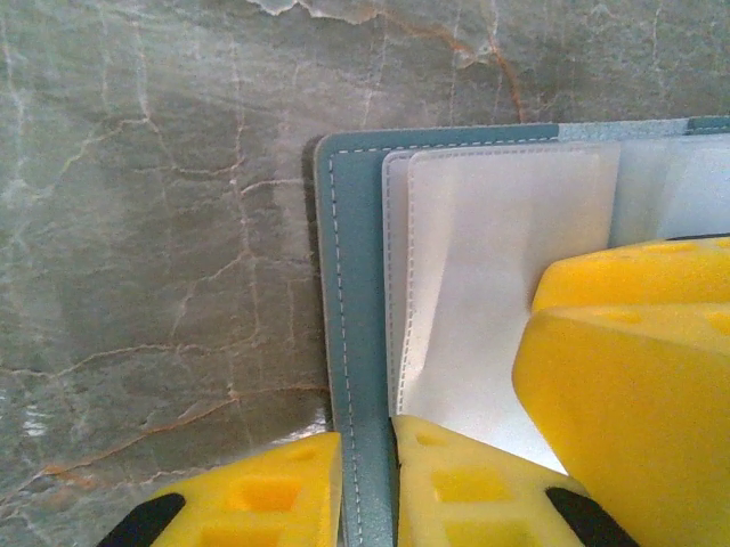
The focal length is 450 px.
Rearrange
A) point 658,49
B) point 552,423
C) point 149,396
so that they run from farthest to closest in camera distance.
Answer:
point 658,49, point 149,396, point 552,423

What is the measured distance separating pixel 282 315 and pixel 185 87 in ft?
0.16

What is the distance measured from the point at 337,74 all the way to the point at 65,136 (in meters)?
0.05

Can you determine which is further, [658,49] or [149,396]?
[658,49]

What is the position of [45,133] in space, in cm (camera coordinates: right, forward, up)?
(-5.3, 7.5, 2.4)

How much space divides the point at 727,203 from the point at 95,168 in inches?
6.35

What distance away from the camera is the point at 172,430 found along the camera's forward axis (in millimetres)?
94

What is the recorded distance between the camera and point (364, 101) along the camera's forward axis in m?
0.09

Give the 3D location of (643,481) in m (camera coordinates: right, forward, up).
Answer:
(0.034, 0.053, -0.024)

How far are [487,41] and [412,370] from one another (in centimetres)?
7.6

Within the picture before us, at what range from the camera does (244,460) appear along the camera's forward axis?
0.07 m

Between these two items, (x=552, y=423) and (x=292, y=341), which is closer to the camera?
(x=552, y=423)

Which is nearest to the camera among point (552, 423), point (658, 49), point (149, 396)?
point (552, 423)

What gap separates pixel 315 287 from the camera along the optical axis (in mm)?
97

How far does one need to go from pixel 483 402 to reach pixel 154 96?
0.332ft

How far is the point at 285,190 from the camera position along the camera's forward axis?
0.09m

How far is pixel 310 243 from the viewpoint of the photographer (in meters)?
0.09

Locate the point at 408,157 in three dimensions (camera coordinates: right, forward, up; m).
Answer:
(0.010, 0.093, 0.024)

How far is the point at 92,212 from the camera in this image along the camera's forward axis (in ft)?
0.26

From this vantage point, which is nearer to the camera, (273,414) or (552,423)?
(552,423)

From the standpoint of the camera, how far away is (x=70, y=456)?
0.289 feet

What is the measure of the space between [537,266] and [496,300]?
0.01 meters

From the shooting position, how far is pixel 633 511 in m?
0.05
